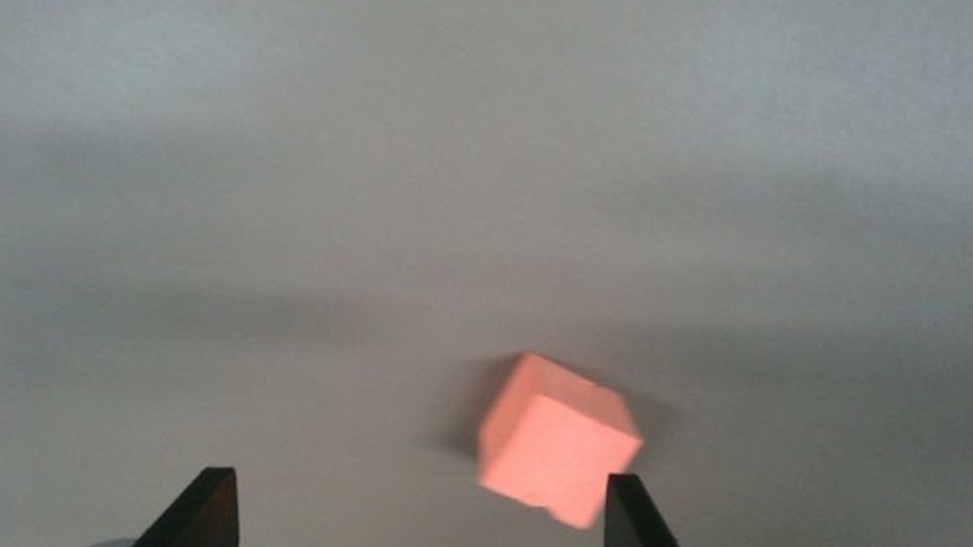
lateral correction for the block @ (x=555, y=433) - right
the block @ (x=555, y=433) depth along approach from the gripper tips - 6 inches
